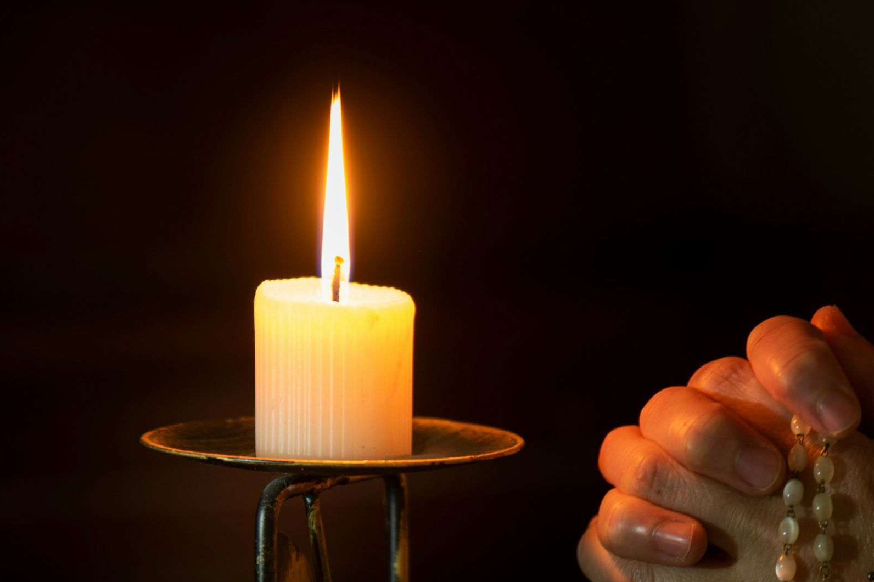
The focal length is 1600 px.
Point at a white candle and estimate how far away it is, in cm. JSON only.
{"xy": [331, 351], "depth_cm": 38.0}
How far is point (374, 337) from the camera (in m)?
0.383
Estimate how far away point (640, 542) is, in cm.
43.9
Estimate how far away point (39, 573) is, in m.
0.542
